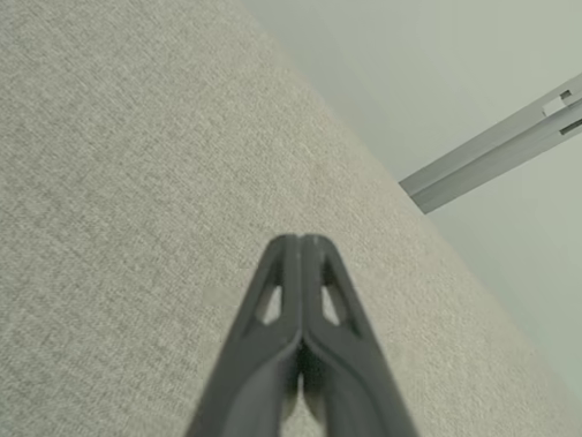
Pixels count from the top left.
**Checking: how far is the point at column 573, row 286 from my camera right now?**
about 86.3 cm

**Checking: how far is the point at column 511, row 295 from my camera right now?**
about 89.5 cm

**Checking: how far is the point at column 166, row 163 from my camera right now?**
about 23.9 cm

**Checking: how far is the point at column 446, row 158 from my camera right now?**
about 78.3 cm

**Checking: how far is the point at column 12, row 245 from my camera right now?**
about 16.9 cm

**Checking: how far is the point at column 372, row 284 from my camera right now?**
about 32.4 cm

